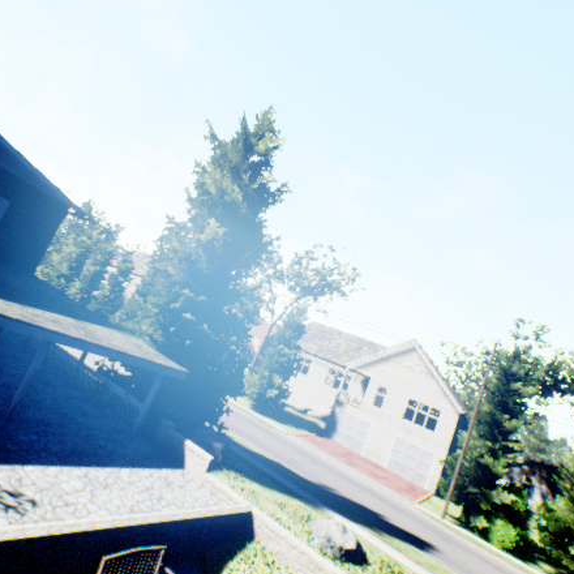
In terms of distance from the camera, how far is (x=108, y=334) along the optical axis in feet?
47.7

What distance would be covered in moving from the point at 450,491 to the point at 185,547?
22974 millimetres

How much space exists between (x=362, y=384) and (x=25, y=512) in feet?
133

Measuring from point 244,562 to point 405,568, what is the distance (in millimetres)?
6985

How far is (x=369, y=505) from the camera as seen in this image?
76.6 ft

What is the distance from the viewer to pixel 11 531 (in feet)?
22.7

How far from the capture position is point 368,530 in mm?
18260

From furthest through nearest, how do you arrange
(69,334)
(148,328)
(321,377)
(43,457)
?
1. (321,377)
2. (148,328)
3. (69,334)
4. (43,457)

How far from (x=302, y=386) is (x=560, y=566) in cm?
2532

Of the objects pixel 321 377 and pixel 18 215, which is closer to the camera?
pixel 18 215

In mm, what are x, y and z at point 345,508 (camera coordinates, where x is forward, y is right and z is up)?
(19966, 2502, -9942)

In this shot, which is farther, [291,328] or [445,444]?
[291,328]

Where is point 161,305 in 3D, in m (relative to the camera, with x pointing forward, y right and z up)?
(17.70, -5.50, -0.80)

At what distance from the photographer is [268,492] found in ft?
56.2

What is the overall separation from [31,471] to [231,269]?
1077 cm

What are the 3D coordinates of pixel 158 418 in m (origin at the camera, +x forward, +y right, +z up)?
(17.89, -5.59, -5.61)

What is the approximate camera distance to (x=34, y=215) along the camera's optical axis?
14976mm

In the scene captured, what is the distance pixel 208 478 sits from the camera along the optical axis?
14.6 metres

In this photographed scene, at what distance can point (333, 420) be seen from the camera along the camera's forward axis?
41.0 metres

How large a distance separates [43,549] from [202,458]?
7717 mm

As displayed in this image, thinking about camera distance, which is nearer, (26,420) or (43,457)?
(43,457)

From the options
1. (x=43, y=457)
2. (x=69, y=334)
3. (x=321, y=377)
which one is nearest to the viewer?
(x=43, y=457)

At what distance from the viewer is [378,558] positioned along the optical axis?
624 inches
